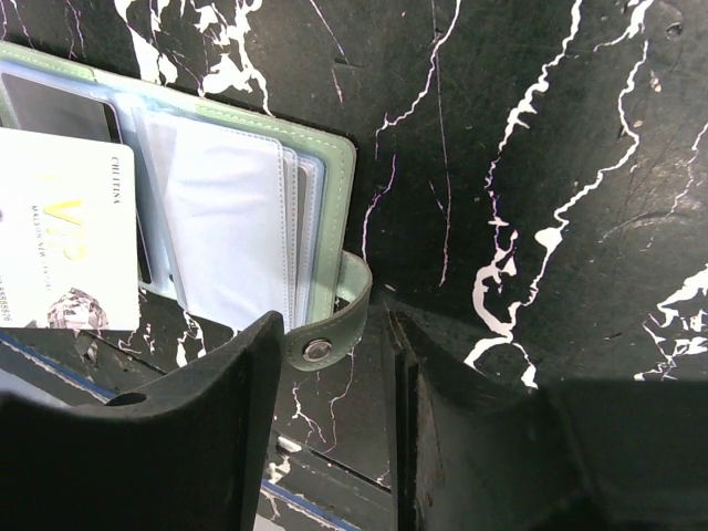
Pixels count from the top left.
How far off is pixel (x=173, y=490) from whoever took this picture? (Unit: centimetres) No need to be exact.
6 cm
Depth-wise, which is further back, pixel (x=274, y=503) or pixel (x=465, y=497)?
Pixel (x=274, y=503)
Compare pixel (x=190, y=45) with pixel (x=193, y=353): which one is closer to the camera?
Pixel (x=190, y=45)
